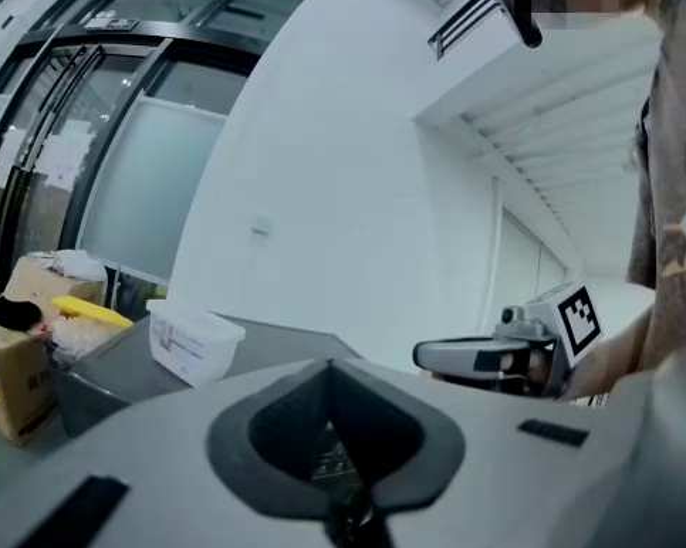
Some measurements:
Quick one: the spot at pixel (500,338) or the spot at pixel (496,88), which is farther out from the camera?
the spot at pixel (496,88)
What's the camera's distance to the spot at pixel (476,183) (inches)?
68 in
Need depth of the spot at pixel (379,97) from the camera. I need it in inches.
49 in
